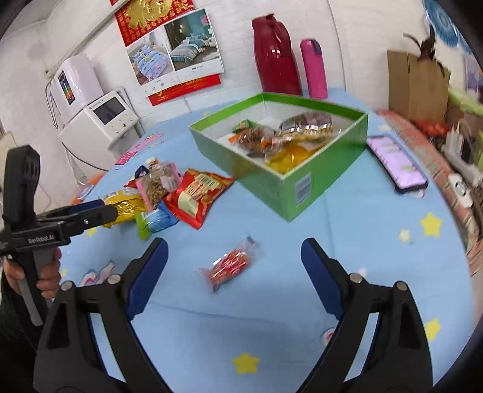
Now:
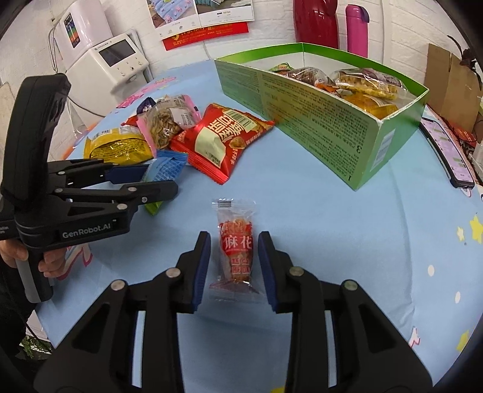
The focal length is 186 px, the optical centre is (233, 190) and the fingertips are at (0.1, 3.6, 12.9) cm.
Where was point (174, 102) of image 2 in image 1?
[162, 170]
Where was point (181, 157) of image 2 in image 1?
[169, 213]
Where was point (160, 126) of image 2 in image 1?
[153, 189]
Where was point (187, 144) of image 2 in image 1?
[173, 202]
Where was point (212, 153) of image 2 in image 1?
[189, 209]
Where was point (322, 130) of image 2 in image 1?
[258, 183]
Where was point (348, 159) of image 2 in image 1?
[277, 202]
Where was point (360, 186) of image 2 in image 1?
[294, 217]
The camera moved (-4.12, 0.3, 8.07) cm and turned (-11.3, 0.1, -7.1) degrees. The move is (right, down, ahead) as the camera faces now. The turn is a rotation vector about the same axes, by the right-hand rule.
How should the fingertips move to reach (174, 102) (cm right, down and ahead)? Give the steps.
Same point in image 1: (162, 170)
Lens distortion: too large to triangulate
Depth by eye ≈ 20.6 cm
Right of the camera ≈ -7.4 cm
Down from the camera ≈ -11.0 cm
Offset = (right, down, depth) - fingertips = (-7.4, -11.0, 20.6) - (0.1, 3.6, 12.9) = (-7.5, -14.6, 7.7) cm
Would the fingertips close on that exact spot? no
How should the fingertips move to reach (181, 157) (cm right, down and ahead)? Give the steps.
Same point in image 1: (169, 213)
Lens distortion: too large to triangulate
Depth by eye ≈ 16.9 cm
Right of the camera ≈ -4.9 cm
Down from the camera ≈ -3.1 cm
Offset = (right, down, depth) - fingertips = (-4.9, -3.1, 16.9) - (0.1, 3.6, 12.9) = (-5.0, -6.7, 4.0) cm
Would the fingertips close on that exact spot? no
